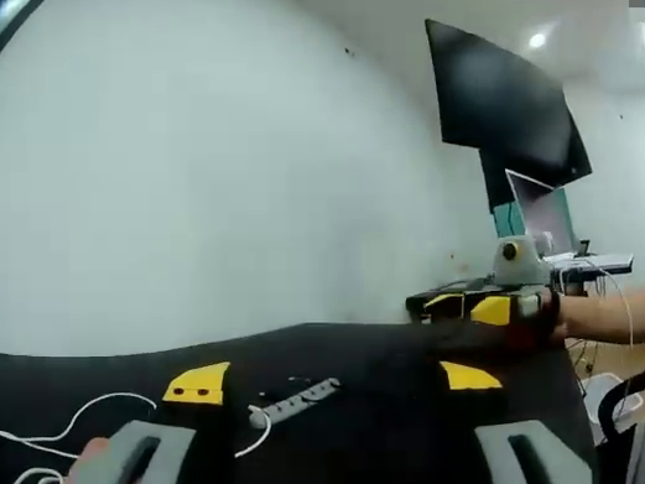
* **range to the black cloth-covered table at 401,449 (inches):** 5.6
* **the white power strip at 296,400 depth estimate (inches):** 9.4
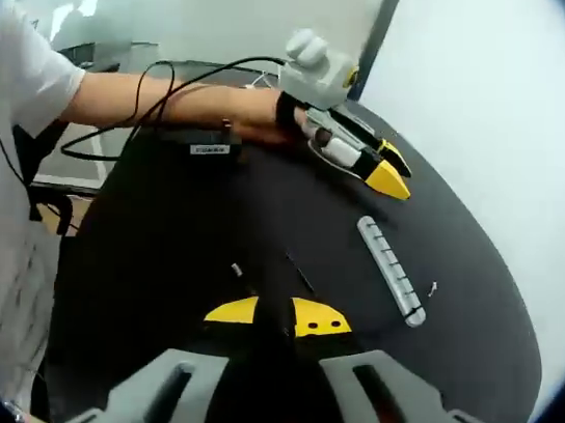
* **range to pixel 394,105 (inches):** 26.0
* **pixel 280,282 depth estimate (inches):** 6.1
